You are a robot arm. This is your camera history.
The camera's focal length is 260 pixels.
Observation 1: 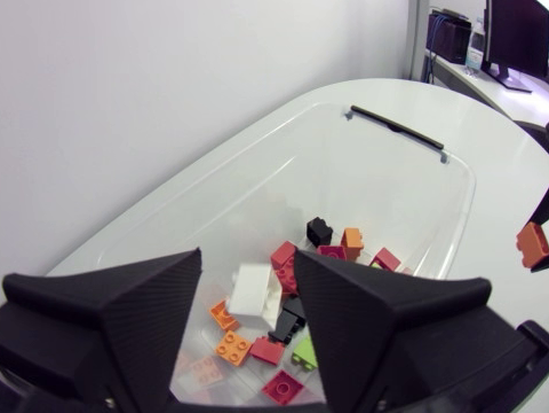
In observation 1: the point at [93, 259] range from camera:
0.350 metres.
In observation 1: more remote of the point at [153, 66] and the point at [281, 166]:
The point at [153, 66].
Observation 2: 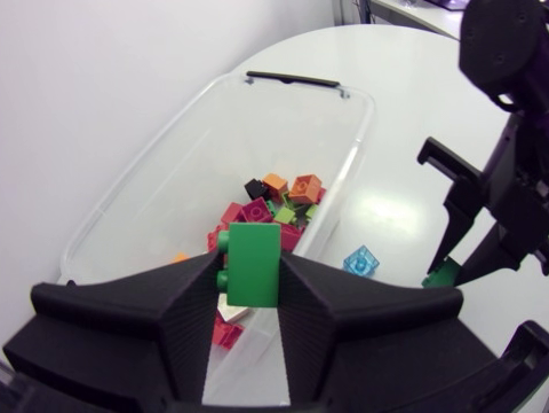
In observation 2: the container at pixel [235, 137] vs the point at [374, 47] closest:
The container at pixel [235, 137].
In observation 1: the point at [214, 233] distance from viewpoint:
0.228 metres.
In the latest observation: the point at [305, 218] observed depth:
0.328 metres.
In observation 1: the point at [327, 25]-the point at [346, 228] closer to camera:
The point at [346, 228].
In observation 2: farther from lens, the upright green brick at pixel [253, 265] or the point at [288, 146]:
The point at [288, 146].
